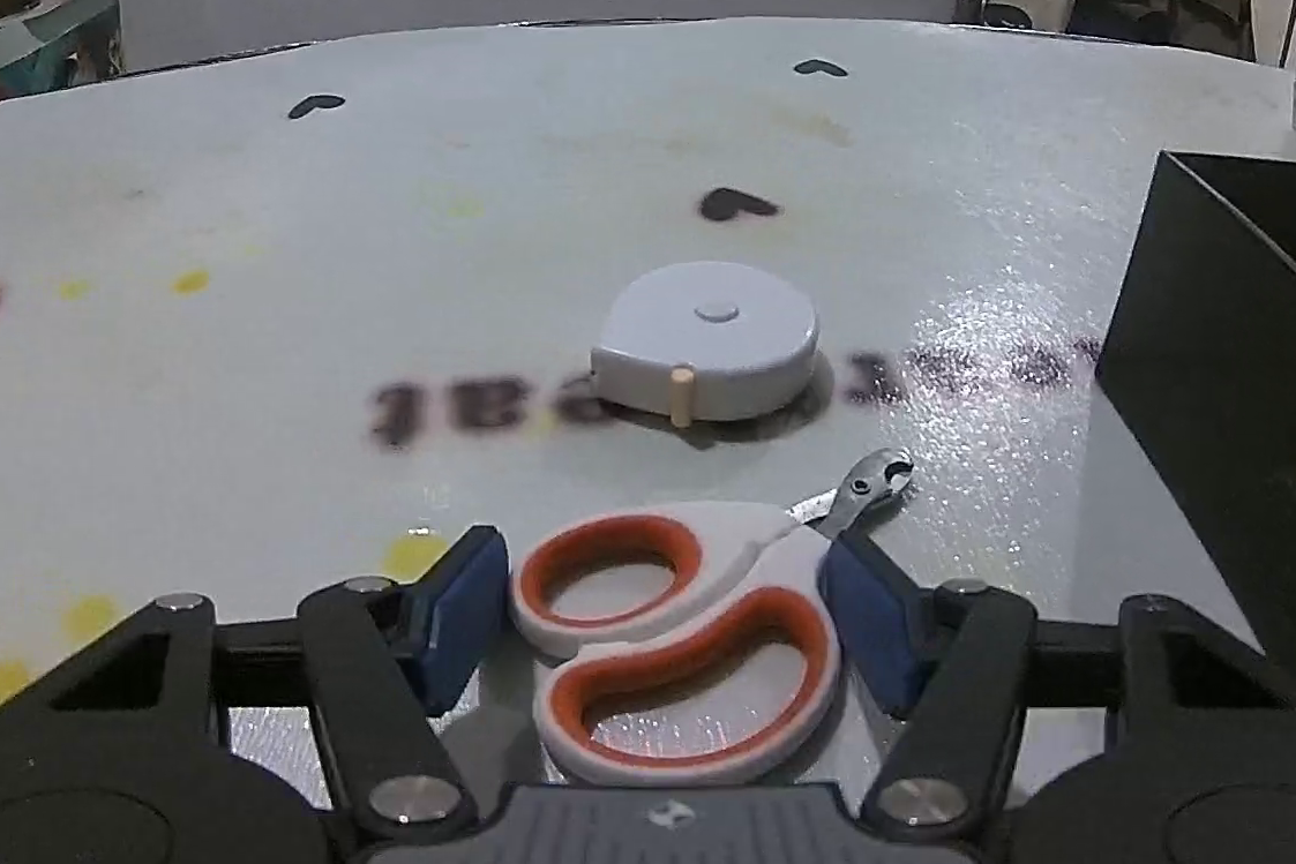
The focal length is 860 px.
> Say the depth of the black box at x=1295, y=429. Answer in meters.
The depth is 0.139m.
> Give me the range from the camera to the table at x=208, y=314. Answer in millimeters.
Its depth is about 240mm.
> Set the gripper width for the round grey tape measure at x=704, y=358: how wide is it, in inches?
Best guess: 2.1in.
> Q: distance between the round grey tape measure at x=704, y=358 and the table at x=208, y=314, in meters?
About 0.156m.
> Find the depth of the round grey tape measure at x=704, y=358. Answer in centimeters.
Its depth is about 19.9cm.
